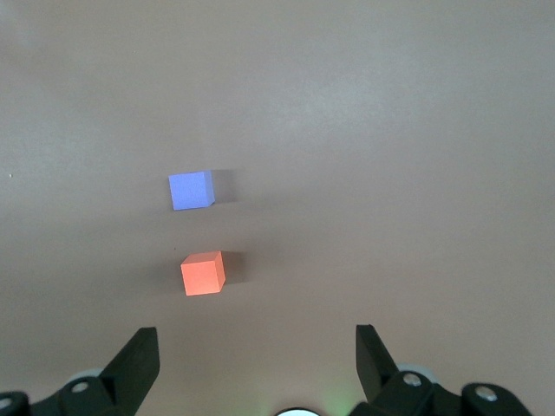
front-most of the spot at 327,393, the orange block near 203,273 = orange block near 203,273
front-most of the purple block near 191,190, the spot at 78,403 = spot at 78,403
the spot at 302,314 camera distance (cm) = 68
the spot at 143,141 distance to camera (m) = 0.61
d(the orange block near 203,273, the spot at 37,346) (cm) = 43
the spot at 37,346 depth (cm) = 70
